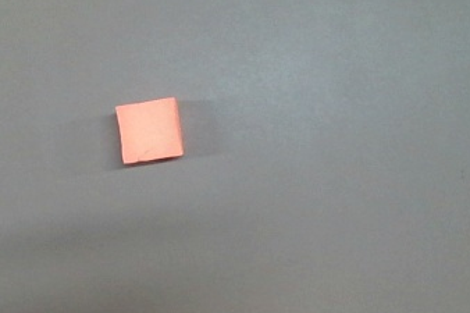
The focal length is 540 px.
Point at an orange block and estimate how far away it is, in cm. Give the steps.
Location: (149, 124)
Edge pixels: (120, 134), (180, 126)
Apparent size = sqrt((180 - 120)**2 + (134 - 126)**2) = 61 px
Actual size ~ 6.3 cm
Distance from the camera = focal length * actual size / apparent size = 540 * 6.3 / 61 = 55.8 cm
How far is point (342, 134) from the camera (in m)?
0.603
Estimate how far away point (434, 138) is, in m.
0.599
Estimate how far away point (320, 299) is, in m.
0.631
